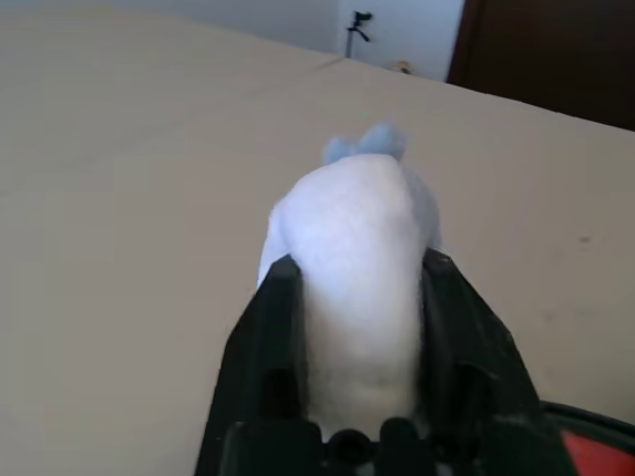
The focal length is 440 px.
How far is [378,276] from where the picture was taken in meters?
0.10

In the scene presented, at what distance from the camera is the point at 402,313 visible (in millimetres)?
104

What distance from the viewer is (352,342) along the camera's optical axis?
105mm

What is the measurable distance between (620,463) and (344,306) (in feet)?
0.50

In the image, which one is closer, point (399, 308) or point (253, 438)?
point (253, 438)

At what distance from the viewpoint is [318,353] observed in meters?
0.11

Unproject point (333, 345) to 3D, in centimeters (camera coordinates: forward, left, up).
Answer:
(10.6, -0.4, -2.6)

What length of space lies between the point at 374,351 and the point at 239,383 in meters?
0.04

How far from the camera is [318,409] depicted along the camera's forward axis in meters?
0.10

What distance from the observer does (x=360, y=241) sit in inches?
4.20

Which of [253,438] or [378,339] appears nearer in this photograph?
[253,438]

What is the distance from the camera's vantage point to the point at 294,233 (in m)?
0.11

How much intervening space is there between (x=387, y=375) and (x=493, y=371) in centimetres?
3.1

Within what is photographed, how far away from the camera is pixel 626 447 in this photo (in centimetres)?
17.6

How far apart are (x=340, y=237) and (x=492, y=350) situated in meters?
0.04

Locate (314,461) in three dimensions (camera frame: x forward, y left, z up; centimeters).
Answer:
(6.0, 0.0, -3.1)

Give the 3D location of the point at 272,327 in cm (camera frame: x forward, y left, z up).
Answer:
(8.9, 0.9, -1.8)

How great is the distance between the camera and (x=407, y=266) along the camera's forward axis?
0.11m

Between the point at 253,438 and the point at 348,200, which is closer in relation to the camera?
the point at 253,438

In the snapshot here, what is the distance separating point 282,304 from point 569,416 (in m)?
0.16
